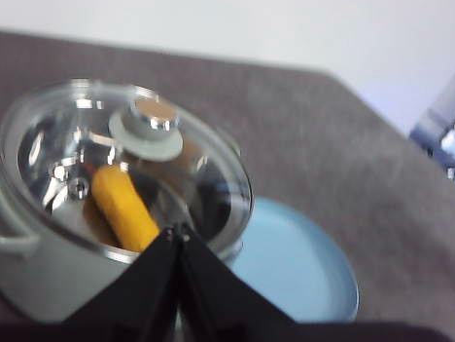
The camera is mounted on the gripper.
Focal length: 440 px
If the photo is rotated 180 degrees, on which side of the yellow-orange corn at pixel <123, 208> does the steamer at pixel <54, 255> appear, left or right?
right
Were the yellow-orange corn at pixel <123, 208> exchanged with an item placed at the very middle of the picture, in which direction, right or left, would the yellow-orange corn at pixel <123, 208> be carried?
right
